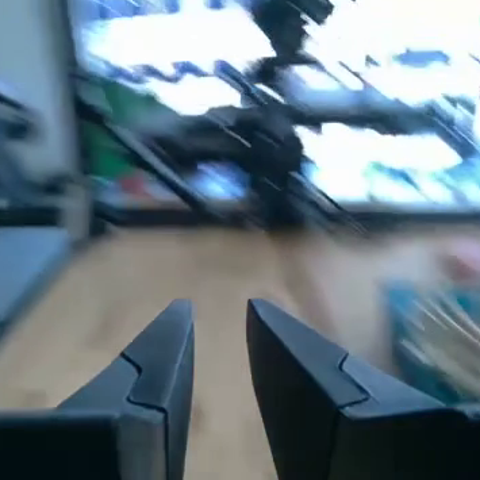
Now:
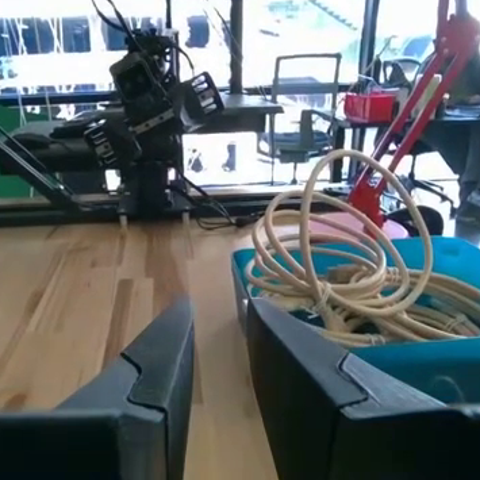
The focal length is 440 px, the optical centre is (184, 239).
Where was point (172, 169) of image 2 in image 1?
[302, 177]
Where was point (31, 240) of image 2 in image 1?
[170, 242]
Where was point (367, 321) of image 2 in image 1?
out of view
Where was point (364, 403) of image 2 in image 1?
on the gripper
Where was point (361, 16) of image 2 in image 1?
out of view
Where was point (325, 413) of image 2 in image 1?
on the gripper
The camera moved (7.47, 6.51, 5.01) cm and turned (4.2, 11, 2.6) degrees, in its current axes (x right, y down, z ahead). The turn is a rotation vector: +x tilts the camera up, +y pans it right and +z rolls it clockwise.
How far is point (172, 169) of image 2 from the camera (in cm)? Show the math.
In image 1: (302, 177)
Lens distortion: small
Corrected for the turn = (302, 177) rotated by (-4.2, -11, -2.6) degrees = (212, 208)
Disparity in x = 212 - 172 = 40 px
Pixels from centre = 212 - 184 = 28 px
Depth = (focal length * move right - pixels from centre * move ahead) / disparity = (440 * 7.47 - 28 * 5.01) / 40 = (3286.8 - 140.28) / 40 = 3146.52 / 40 = 78.7 cm
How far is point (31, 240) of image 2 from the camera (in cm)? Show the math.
In image 1: (170, 242)
Lens distortion: small
Corrected for the turn = (170, 242) rotated by (-4.2, -11, -2.6) degrees = (85, 278)
Disparity in x = 85 - 31 = 54 px
Pixels from centre = 85 - 184 = -99 px
Depth = (focal length * move right - pixels from centre * move ahead) / disparity = (440 * 7.47 - (-99) * 5.01) / 54 = (3286.8 - (-495.99)) / 54 = 3782.79 / 54 = 70.1 cm
